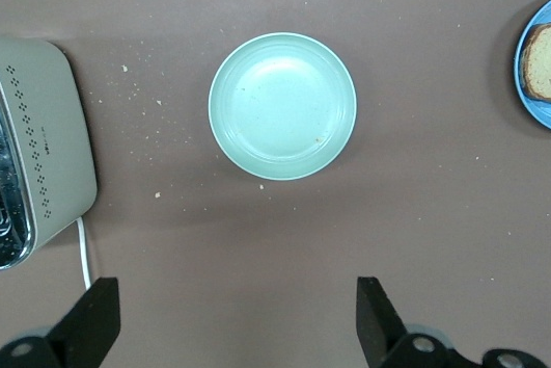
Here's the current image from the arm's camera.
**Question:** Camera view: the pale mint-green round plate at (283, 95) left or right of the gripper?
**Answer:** right

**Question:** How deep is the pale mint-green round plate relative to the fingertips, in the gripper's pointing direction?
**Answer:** 0.400 m

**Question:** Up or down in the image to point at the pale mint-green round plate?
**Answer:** up

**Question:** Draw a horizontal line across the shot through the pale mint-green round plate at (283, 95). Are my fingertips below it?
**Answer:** yes

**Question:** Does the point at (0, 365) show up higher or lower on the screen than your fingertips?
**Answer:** lower

